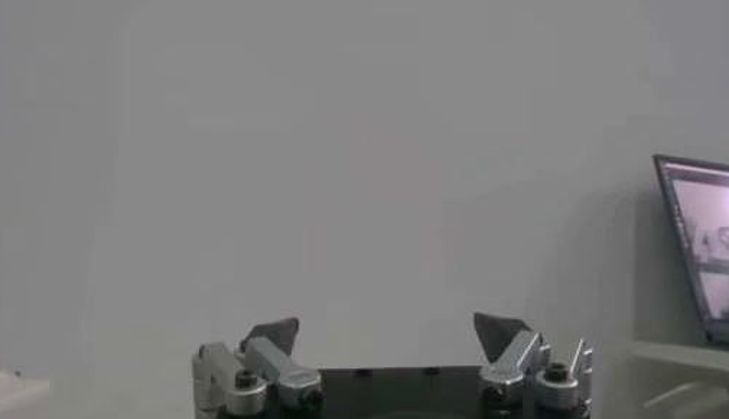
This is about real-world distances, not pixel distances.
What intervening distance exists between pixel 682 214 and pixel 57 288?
30.03 inches

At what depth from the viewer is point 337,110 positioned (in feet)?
2.025

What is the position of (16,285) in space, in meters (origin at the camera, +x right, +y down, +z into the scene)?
(-0.381, 0.083, 0.523)

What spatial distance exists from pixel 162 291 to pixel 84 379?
0.400 ft

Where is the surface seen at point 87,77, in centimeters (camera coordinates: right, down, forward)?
(-32.0, -15.2, 55.8)

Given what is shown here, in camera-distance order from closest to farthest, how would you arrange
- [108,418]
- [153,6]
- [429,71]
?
[108,418], [153,6], [429,71]

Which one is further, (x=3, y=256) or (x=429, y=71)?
(x=429, y=71)

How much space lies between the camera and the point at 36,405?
1.659ft

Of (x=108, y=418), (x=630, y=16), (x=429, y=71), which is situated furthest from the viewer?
(x=630, y=16)

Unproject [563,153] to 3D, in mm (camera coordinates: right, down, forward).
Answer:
(283, -78, 669)

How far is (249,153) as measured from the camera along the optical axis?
23.18 inches

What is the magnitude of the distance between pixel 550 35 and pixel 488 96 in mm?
147

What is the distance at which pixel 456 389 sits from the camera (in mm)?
161

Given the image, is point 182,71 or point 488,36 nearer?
point 182,71

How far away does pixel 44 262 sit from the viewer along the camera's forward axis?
0.531 metres

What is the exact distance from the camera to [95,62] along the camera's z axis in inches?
22.07

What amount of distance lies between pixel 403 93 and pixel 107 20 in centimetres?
36.6

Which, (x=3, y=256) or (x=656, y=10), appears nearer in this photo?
(x=3, y=256)

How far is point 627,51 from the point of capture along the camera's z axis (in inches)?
28.55

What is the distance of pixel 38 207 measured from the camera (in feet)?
1.760

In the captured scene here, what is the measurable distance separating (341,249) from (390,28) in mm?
306

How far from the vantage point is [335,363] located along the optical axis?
1.833ft

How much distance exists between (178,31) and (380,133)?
275 millimetres
